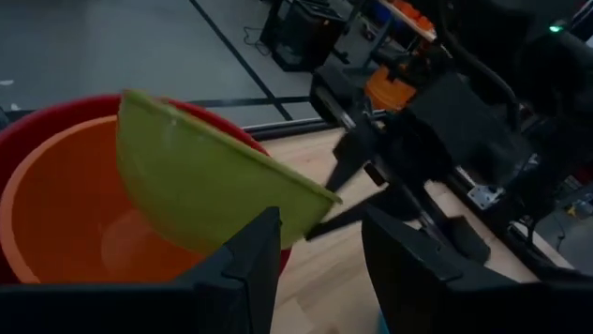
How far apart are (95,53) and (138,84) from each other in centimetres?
35.2

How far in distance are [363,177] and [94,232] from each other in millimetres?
465

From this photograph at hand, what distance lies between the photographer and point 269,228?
0.280 feet

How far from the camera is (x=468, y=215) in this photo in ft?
2.270

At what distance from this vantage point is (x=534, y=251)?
66.0 centimetres

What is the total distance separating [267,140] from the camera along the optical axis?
0.562 meters

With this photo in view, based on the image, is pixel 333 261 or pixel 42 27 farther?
pixel 42 27

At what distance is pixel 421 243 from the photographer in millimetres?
76

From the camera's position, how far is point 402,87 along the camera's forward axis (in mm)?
2689

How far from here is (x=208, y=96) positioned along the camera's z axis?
2.028 m

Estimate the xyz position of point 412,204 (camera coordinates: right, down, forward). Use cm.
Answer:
(8.3, 2.7, 21.6)

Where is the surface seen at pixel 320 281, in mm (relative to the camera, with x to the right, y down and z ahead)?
(33, 156, 408)

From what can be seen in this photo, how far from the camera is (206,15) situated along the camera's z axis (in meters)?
2.847

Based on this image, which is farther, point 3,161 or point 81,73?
point 81,73

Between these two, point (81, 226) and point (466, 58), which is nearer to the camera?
point (466, 58)

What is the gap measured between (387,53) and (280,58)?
1.015 meters

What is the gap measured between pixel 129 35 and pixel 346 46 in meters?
2.493

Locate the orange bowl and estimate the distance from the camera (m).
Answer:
(61, 204), 0.259 m
